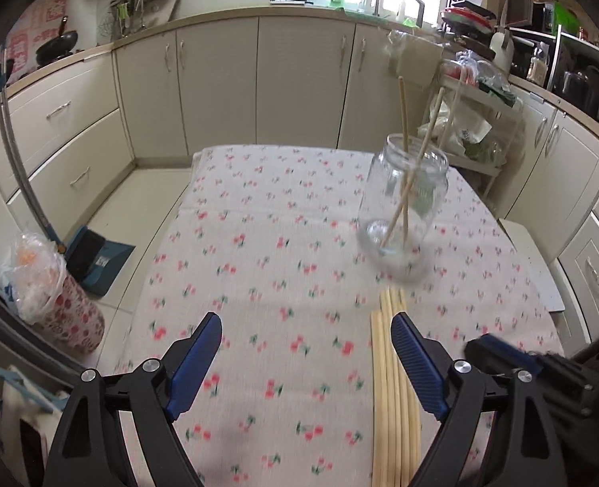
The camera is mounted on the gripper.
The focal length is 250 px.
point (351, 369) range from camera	17.4 centimeters.
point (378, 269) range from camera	25.1 centimeters.
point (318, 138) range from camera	103.7 centimeters.
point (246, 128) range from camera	101.9 centimeters.
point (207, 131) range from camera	103.1 centimeters.
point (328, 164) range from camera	39.6 centimeters.
